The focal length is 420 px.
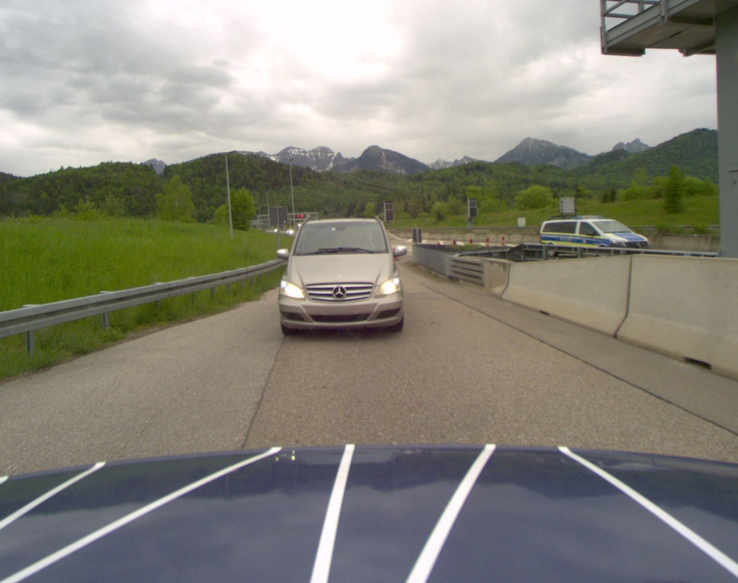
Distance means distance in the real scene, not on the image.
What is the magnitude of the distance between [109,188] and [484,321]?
3868 cm

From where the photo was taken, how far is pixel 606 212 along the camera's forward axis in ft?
186

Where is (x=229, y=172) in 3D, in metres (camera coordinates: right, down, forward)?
(-9.12, -7.75, 25.84)

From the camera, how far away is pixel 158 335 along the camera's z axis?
7.37 meters

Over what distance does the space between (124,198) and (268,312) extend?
3431 cm

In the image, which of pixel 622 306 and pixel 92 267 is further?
pixel 92 267

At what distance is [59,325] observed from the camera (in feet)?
18.3

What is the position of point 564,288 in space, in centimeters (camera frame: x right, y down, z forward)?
(330, -9, 729)

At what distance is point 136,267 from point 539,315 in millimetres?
10827

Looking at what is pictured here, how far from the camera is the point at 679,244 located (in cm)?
2227

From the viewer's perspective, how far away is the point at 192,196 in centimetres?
5903

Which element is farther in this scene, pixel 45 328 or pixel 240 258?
pixel 240 258

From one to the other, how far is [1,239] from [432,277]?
43.1 ft

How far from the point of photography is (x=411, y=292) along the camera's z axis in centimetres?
1168

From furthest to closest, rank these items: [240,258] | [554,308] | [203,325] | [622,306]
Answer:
[240,258] → [203,325] → [554,308] → [622,306]

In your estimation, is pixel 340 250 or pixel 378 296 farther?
pixel 340 250

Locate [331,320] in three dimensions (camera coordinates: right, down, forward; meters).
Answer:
(-0.52, 0.38, 5.74)

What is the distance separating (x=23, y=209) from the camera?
3222 centimetres

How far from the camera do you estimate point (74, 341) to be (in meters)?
6.75

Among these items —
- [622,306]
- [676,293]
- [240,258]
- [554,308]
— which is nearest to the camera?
[676,293]

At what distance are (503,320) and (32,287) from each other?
948cm

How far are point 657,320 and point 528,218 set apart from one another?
224 ft

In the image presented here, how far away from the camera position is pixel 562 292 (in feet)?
24.1
